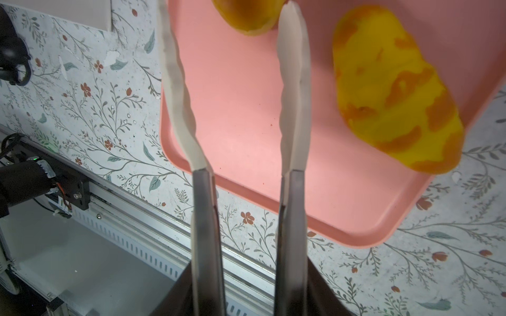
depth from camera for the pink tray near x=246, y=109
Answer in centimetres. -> 18.5 centimetres or so.
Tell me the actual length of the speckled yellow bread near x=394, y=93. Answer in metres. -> About 0.126 metres.
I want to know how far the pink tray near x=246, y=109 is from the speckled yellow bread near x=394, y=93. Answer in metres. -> Just about 0.121 metres.
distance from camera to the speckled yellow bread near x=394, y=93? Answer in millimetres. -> I'd say 113 millimetres.
